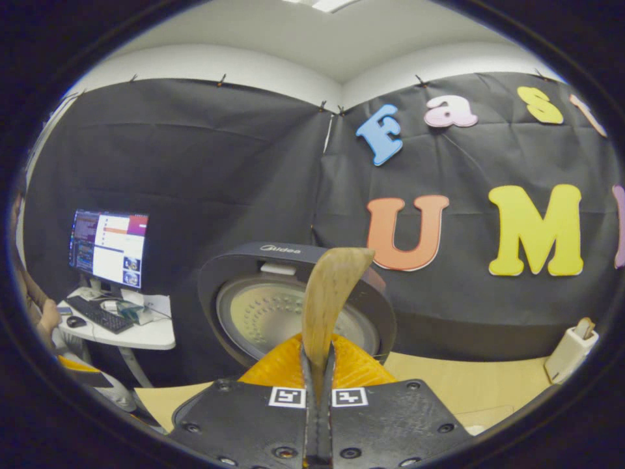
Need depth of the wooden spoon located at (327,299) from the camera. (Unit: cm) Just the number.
9.8

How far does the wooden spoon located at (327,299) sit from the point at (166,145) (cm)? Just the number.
139.8

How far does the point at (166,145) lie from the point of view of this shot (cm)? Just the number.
96.3

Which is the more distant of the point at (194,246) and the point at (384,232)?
point at (194,246)

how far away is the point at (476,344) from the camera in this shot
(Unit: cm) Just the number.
44.1

